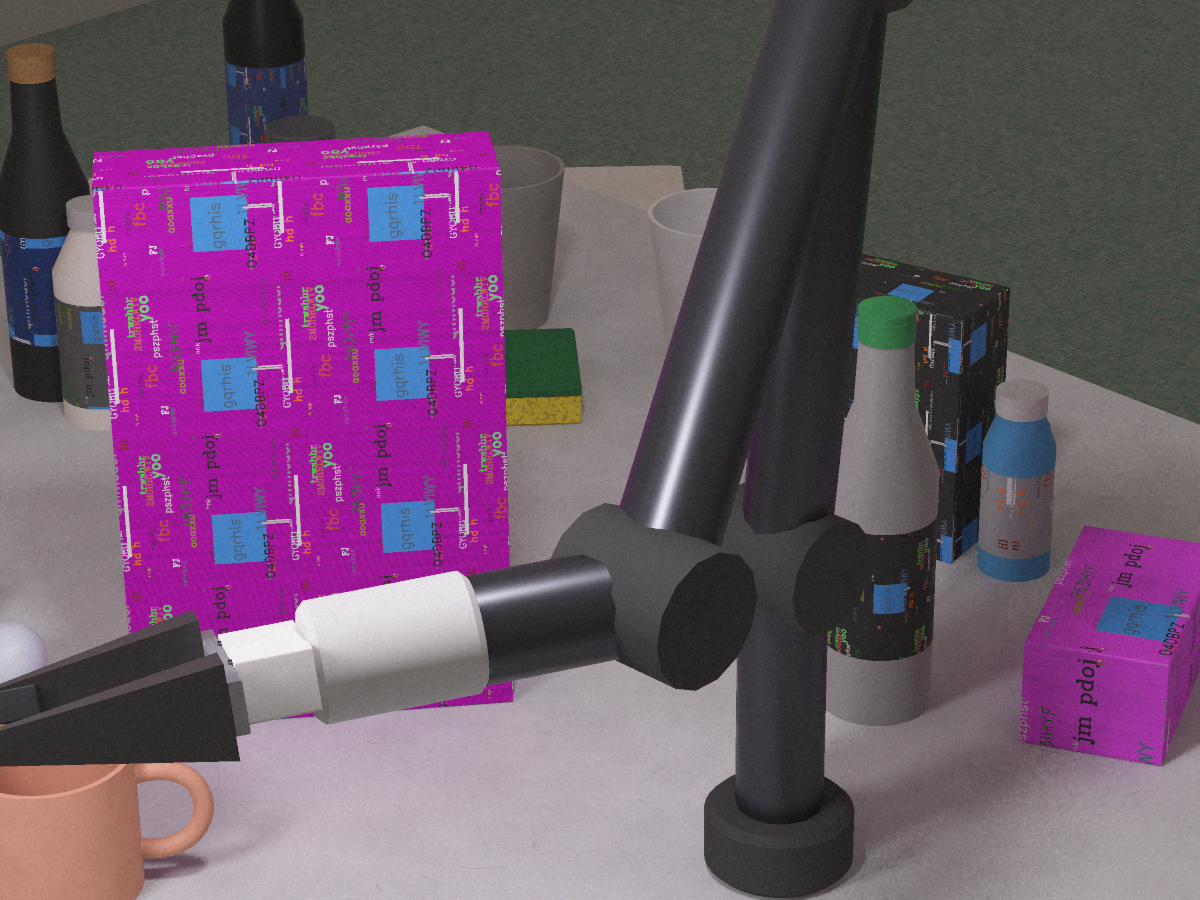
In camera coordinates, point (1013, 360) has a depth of 7.1 ft.
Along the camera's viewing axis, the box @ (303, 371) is 5.4 ft out.
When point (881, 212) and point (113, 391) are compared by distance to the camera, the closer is point (113, 391).
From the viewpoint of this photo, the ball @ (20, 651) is 5.7 ft away.
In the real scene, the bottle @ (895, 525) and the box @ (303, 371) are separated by 1.0 ft, point to point.
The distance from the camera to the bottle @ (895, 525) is 5.5 ft.
